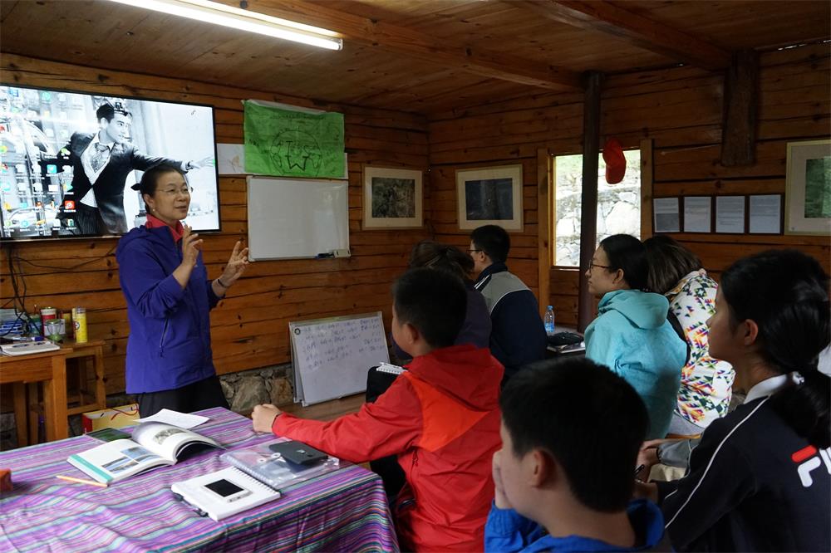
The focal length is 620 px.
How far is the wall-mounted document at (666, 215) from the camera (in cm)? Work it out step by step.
Endpoints: (666, 197), (666, 232)
True size ≈ 25.8 cm
Size in pixels = 232 − 197 = 35 px
Distance = focal length × true size ÷ size in pixels = 620 × 25.8 ÷ 35 = 457.0 cm
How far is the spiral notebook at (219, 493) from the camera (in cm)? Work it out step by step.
Endpoints: (171, 486), (280, 495)
True size ≈ 26.1 cm
Size in pixels = √((280 − 171)² + (495 − 486)²) = 109 px
Distance = focal length × true size ÷ size in pixels = 620 × 26.1 ÷ 109 = 148.5 cm
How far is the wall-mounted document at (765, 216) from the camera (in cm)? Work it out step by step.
Endpoints: (765, 194), (765, 234)
True size ≈ 25.6 cm
Size in pixels = 234 − 194 = 40 px
Distance = focal length × true size ÷ size in pixels = 620 × 25.6 ÷ 40 = 396.8 cm
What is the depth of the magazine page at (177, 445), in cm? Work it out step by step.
Endpoints: (144, 422), (217, 448)
True size ≈ 22.1 cm
Size in pixels = √((217 − 144)² + (448 − 422)²) = 77 px
Distance = focal length × true size ÷ size in pixels = 620 × 22.1 ÷ 77 = 177.9 cm
